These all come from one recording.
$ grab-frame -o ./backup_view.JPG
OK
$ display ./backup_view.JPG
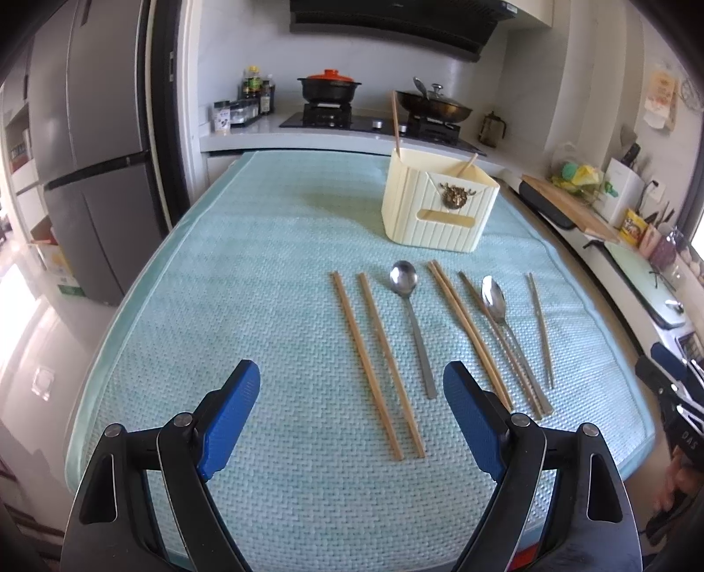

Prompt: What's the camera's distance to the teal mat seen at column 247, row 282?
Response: 32.1 centimetres

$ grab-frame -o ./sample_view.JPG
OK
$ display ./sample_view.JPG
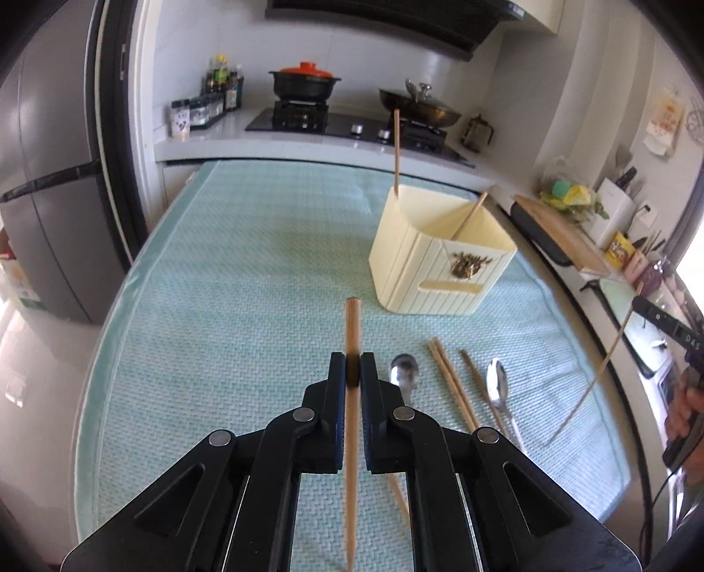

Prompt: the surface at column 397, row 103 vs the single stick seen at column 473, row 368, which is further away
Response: the surface at column 397, row 103

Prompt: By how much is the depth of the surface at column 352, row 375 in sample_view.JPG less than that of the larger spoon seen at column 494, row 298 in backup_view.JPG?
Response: 20.1 centimetres

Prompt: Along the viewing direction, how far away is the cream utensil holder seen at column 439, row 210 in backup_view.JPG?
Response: 36.9 centimetres

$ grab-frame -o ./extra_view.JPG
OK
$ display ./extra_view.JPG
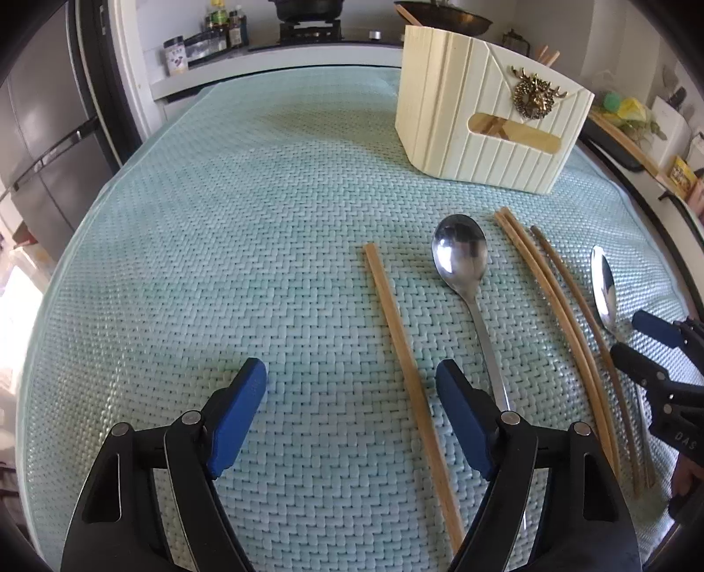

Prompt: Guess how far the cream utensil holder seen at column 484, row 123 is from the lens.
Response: 15.7 centimetres

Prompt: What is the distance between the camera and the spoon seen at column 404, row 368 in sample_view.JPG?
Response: 27.2 centimetres

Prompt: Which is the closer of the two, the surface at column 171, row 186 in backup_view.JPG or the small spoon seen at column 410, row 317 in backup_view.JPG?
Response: the small spoon seen at column 410, row 317 in backup_view.JPG

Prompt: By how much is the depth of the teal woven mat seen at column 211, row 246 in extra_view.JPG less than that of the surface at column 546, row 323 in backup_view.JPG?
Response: 16.1 centimetres

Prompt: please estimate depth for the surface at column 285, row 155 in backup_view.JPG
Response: 69.2 centimetres

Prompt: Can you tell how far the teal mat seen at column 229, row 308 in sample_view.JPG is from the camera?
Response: 30.9 centimetres

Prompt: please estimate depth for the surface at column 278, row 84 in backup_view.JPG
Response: 98.3 centimetres

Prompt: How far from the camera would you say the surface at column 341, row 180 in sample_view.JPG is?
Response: 60.3 centimetres

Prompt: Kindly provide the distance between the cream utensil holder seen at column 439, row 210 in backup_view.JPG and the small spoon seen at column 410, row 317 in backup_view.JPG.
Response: 17.1 centimetres

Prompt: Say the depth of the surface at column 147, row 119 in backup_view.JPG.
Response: 52.6 centimetres

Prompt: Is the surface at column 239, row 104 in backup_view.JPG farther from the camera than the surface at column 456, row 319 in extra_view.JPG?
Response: yes

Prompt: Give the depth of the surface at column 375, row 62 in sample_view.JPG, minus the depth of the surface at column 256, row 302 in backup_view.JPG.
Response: 55.9 centimetres

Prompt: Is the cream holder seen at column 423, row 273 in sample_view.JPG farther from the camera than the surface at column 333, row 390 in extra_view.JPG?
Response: yes

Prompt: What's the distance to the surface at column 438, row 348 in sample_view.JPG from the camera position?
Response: 31.6 centimetres

